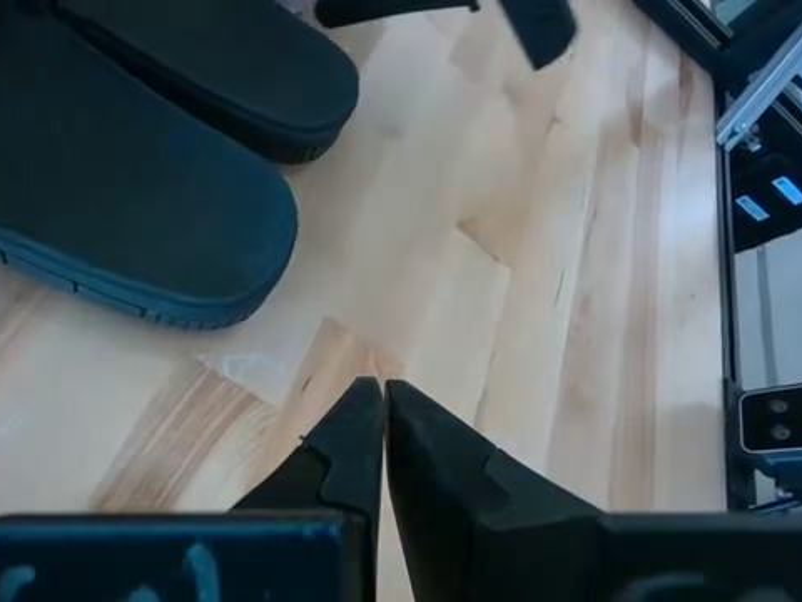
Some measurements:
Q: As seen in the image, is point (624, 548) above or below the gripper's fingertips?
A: Below.
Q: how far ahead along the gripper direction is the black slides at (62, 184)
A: 8.9 cm forward.
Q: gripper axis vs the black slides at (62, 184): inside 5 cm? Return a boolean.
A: false
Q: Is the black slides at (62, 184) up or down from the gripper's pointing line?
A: Up.
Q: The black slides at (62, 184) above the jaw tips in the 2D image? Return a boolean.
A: True.
